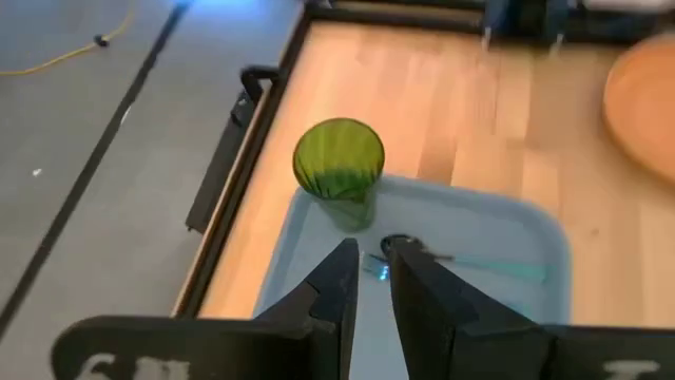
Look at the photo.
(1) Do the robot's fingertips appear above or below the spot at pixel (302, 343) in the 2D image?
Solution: In the 2D image, the robot's fingertips are above the spot at pixel (302, 343).
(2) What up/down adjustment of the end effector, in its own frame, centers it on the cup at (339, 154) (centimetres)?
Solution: It's 3.6 centimetres down.
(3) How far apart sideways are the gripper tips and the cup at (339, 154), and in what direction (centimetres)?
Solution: From here, 1.3 centimetres left.
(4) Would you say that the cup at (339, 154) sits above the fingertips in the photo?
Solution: Yes.
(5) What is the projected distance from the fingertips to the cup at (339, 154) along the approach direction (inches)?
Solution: 11.1 inches more.
